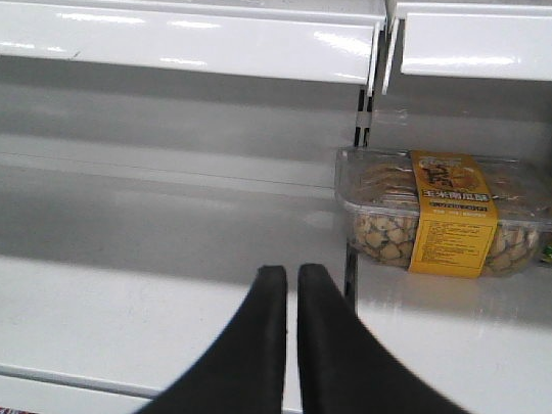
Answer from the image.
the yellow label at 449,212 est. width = 7.3 centimetres
